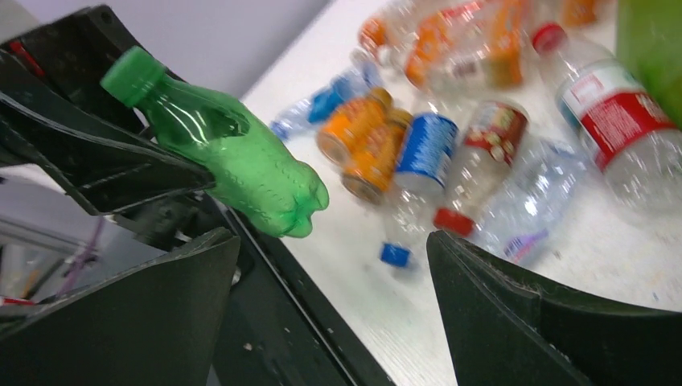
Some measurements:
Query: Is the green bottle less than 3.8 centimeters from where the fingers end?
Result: no
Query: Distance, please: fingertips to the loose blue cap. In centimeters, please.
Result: 22.3 centimeters
